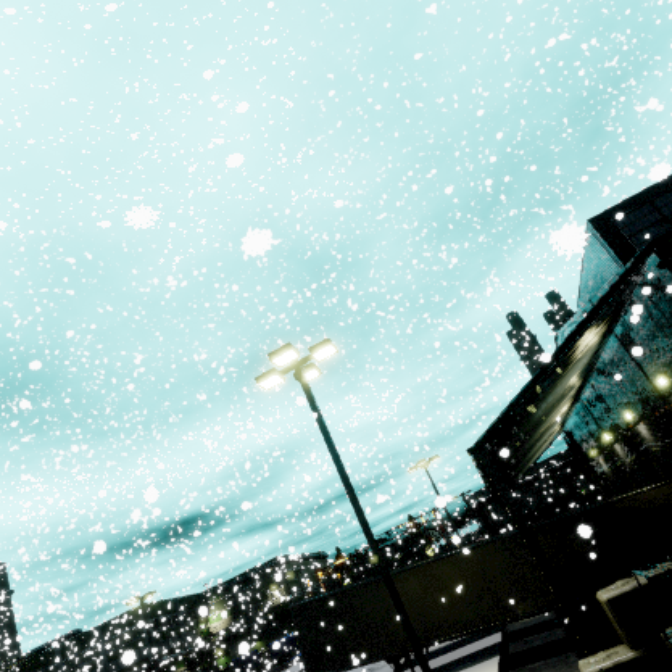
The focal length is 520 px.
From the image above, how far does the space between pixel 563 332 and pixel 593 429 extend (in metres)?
6.84

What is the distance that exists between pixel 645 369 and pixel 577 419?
1324 cm

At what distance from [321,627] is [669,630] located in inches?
553

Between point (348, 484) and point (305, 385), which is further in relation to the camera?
point (305, 385)

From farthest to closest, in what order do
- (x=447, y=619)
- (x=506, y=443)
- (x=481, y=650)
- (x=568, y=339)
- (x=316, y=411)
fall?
(x=481, y=650), (x=447, y=619), (x=506, y=443), (x=316, y=411), (x=568, y=339)

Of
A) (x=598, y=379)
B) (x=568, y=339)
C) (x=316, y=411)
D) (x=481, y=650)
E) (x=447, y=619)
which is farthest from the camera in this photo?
(x=598, y=379)

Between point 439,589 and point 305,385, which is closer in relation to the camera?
point 305,385

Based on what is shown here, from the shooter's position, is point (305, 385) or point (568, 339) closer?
point (568, 339)

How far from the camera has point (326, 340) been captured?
1442 cm

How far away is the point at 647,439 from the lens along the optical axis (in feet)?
65.6

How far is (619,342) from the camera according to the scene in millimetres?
17777

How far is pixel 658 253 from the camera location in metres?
12.5

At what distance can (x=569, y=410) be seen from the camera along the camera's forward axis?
25.9 meters

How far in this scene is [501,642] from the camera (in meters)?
20.1

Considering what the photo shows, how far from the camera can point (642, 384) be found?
1773 cm

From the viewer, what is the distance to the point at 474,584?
60.6ft

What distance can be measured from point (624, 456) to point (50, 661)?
8860 cm

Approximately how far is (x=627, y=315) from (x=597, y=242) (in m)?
2.48

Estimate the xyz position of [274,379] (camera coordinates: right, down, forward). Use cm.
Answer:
(-180, 135, 1484)

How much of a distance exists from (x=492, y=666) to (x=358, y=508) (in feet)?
28.3

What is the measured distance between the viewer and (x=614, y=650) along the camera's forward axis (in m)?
9.95

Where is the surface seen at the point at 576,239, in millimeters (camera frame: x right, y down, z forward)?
(1274, -497, 2842)

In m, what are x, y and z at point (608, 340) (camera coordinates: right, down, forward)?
(9.33, 0.28, 18.15)
